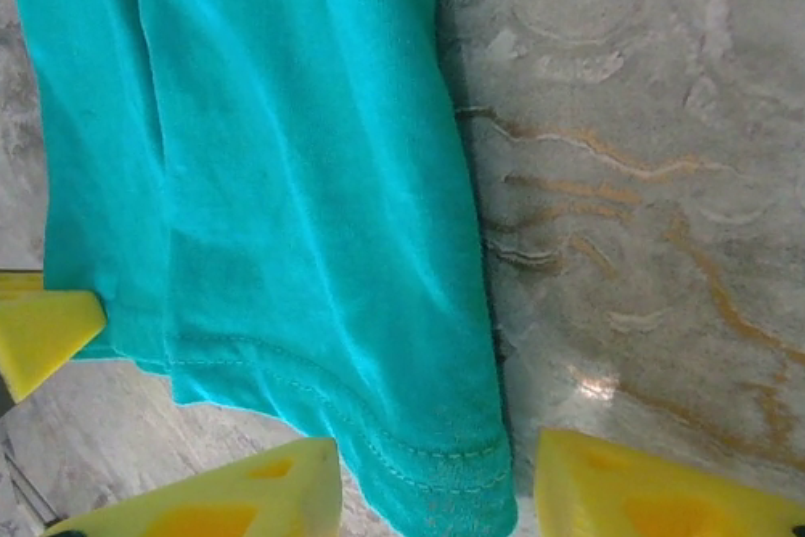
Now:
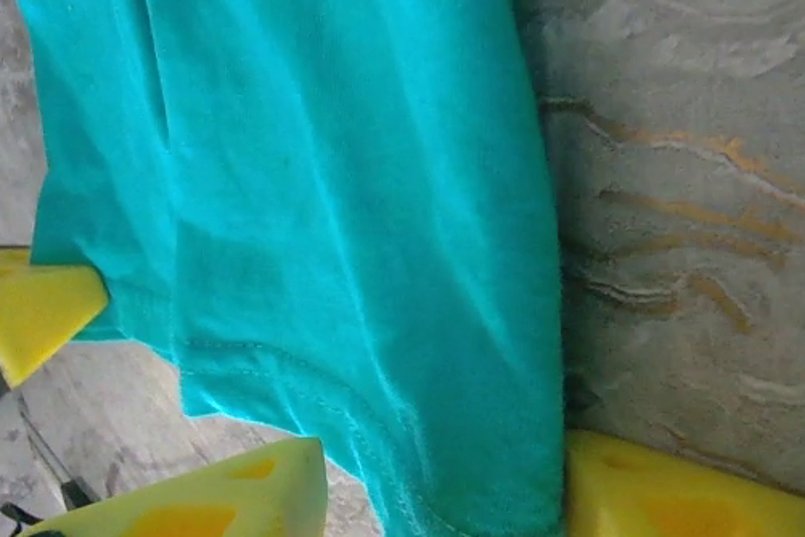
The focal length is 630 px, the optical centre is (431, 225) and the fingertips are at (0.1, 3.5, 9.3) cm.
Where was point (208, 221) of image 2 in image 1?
[197, 229]
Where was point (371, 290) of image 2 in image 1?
[337, 269]
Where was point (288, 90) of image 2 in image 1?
[265, 112]
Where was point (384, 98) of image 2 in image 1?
[342, 113]
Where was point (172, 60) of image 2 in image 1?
[168, 91]
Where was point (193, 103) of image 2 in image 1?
[186, 127]
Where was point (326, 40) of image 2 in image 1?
[296, 69]
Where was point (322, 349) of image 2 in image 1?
[295, 335]
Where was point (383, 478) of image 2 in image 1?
[353, 433]
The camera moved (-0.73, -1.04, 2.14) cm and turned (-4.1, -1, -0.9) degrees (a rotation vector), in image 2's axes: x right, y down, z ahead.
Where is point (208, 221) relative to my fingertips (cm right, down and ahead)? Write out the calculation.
In image 1: (197, 229)
Lens distortion: small
With the camera's turn undone = (197, 229) rotated by (4.1, 1, 0.9) degrees = (209, 180)
Disparity in y = 180 - 221 = -41 px
Pixels from centre = 180 - 225 = -45 px
Depth = (focal length * move down - pixels from centre * move ahead) / disparity = (630 * (-1.04) - (-45) * 2.14) / (-41) = (-655.2 - (-96.3)) / (-41) = -558.9 / (-41) = 13.6 cm
Right of the camera = (x - centre x) * depth / focal length = (208 - 431) * 13.6 / 630 = -4.8 cm
Down from the camera = (y - centre y) * depth / focal length = (221 - 225) * 13.6 / 630 = -0.1 cm
From the fingertips = (right, down, depth) - fingertips = (-4.8, -0.1, 13.6) - (0.1, 3.5, 9.3) = (-4.9, -3.6, 4.3) cm
Would closing now pinch that exact spot? no
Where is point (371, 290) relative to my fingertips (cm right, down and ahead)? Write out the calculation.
In image 1: (337, 269)
Lens distortion: small
With the camera's turn undone = (337, 269) rotated by (4.1, 1, 0.9) degrees = (348, 222)
Disparity in y = 222 - 290 = -68 px
Pixels from centre = 222 - 225 = -3 px
Depth = (focal length * move down - pixels from centre * move ahead) / disparity = (630 * (-1.04) - (-3) * 2.14) / (-68) = (-655.2 - (-6.42)) / (-68) = -648.78 / (-68) = 9.5 cm
Right of the camera = (x - centre x) * depth / focal length = (371 - 431) * 9.5 / 630 = -0.9 cm
Down from the camera = (y - centre y) * depth / focal length = (290 - 225) * 9.5 / 630 = 1.0 cm
From the fingertips = (right, down, depth) - fingertips = (-0.9, 1.0, 9.5) - (0.1, 3.5, 9.3) = (-1.0, -2.5, 0.2) cm
Would closing now pinch that exact spot? no
